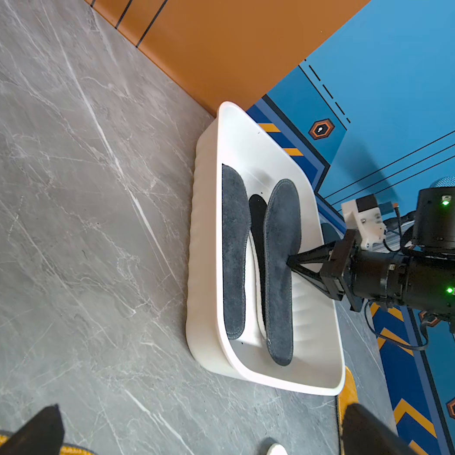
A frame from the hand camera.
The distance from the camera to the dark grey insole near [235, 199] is 438 mm.
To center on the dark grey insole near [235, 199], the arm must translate right.
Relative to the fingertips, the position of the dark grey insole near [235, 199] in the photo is higher.
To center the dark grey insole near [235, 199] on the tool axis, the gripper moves 46 mm right and 39 mm down.
